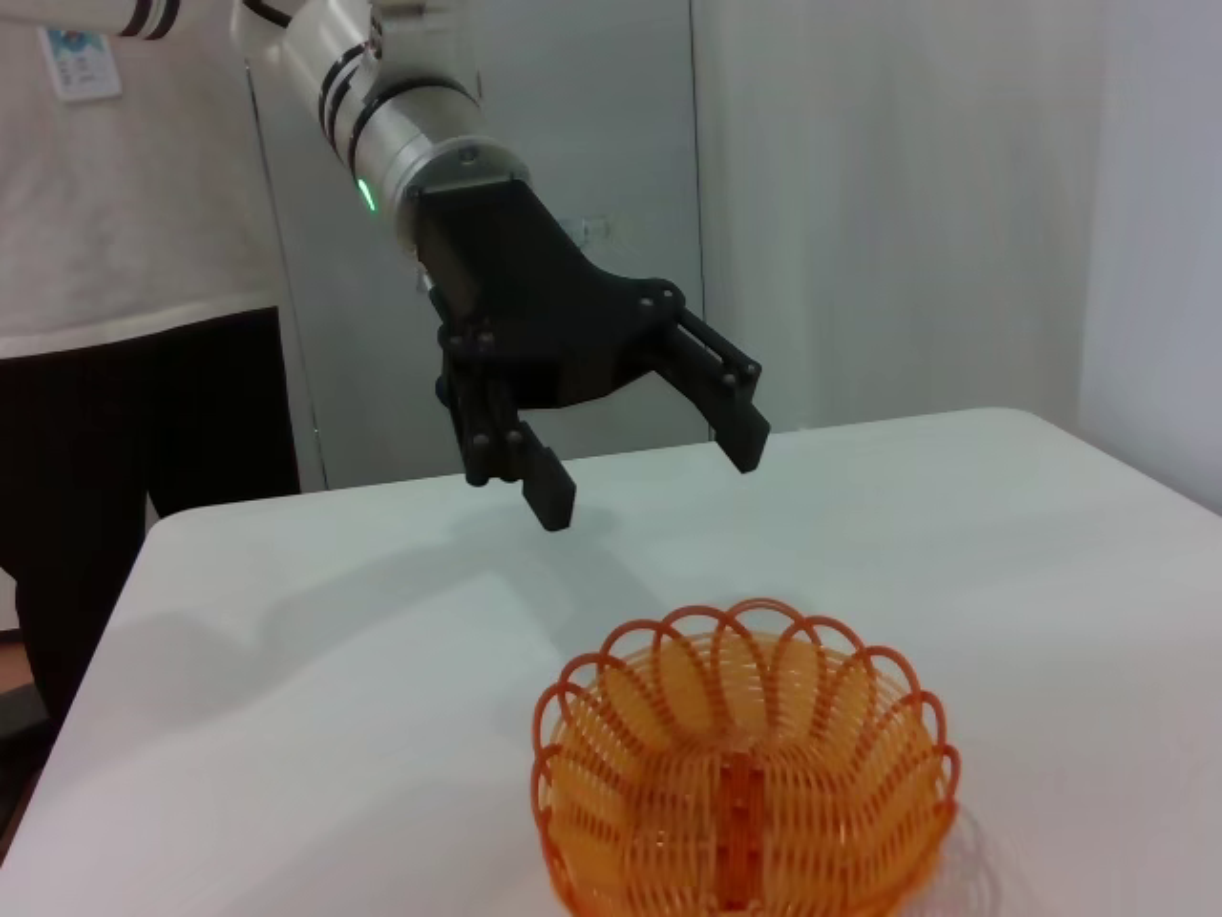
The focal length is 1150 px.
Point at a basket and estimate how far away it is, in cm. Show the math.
Location: (728, 772)
Endpoints: (535, 758), (957, 758)
Apparent size = 957 - 535 = 422 px
Physical size ≈ 16.4 cm
Distance from the camera = focal length * physical size / apparent size = 1150 * 16.4 / 422 = 44.7 cm
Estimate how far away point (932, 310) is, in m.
1.03
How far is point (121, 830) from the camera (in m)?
0.44
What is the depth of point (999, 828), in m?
0.42
